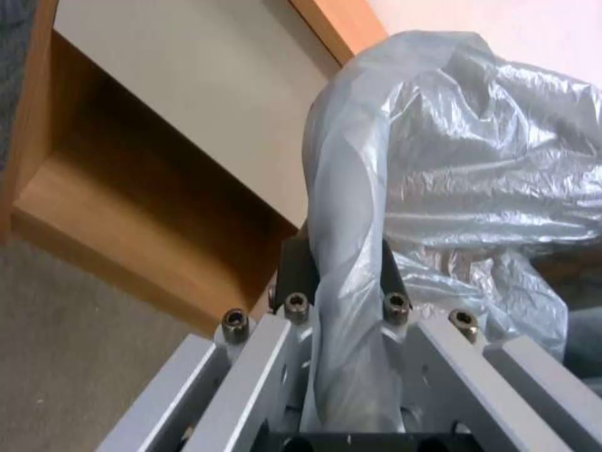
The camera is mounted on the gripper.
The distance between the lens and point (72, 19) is 244 millimetres.
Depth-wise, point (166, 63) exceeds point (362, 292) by 165 millimetres.
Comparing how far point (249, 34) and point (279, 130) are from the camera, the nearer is point (249, 34).
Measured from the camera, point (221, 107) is 287 millimetres away.
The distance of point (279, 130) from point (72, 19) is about 182 millimetres.
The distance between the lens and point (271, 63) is 262 millimetres.
